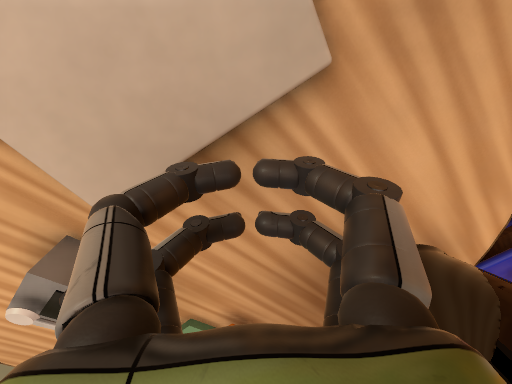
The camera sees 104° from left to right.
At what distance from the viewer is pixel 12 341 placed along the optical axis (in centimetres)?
37.4

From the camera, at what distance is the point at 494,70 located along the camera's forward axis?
16.9cm

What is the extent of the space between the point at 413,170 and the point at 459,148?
0.046 meters

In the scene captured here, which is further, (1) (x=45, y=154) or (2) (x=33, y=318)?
(2) (x=33, y=318)

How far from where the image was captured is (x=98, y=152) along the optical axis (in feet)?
0.570

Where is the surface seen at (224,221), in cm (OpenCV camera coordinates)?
(-1.9, 1.8, 12.2)

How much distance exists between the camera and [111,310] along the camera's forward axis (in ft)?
0.133

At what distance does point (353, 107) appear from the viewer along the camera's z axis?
0.180 metres

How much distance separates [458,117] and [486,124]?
0.033m

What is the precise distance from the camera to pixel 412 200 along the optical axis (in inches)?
9.42

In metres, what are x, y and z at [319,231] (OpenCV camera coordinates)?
(0.035, 0.022, 0.110)

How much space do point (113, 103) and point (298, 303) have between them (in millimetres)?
378

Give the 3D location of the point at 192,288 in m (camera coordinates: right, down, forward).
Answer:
(-0.100, 0.152, 0.312)

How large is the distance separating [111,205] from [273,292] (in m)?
0.313

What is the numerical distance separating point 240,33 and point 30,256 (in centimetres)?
36.5

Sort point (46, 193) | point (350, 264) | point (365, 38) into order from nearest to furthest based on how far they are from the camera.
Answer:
point (350, 264) < point (365, 38) < point (46, 193)

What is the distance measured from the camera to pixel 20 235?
0.788 ft

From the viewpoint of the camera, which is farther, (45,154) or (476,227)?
(476,227)

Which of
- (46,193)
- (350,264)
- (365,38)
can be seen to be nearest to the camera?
(350,264)

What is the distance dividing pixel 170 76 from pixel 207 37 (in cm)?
3.8

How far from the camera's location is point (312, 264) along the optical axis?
294 mm

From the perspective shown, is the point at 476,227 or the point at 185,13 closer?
the point at 185,13

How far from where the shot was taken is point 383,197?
7.1cm
